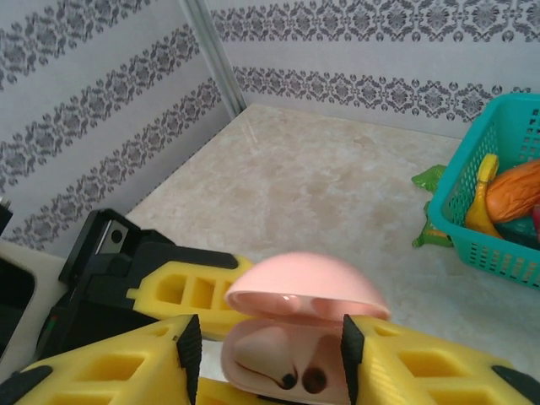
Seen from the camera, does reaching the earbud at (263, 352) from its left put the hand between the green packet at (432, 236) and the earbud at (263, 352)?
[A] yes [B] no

B

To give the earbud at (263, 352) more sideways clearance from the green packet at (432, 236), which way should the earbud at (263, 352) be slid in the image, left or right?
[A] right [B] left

B

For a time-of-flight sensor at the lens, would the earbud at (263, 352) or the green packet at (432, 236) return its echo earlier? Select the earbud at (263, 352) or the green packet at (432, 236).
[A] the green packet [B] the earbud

B

